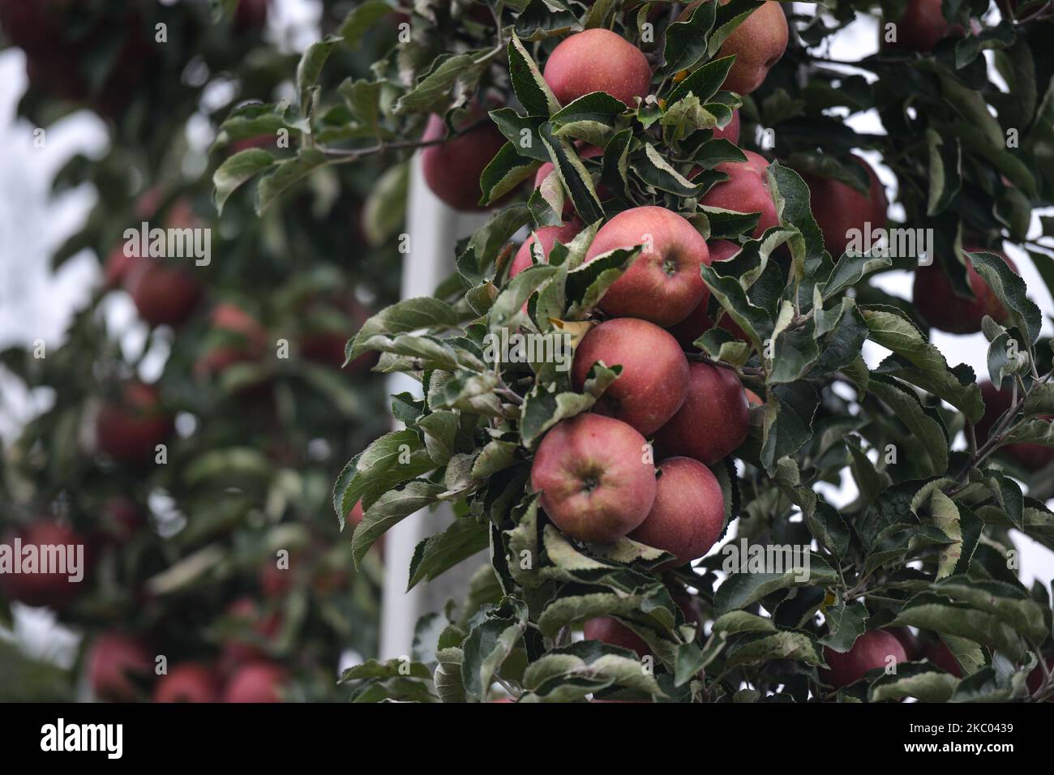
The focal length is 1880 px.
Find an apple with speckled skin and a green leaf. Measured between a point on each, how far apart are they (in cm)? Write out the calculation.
Apple with speckled skin: pixel (593, 477), depth ~ 106.4 cm
Green leaf: pixel (959, 622), depth ~ 107.1 cm
Difference in the image plane ~ 22.4 cm
Depth difference = 107.1 - 106.4 = 0.7 cm
Distance = sqrt(difference in the image plane**2 + depth difference**2) = sqrt(22.4**2 + 0.7**2) = 22.4 cm
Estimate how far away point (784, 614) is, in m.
1.146
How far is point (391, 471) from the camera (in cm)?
115.5
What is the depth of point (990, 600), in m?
1.061
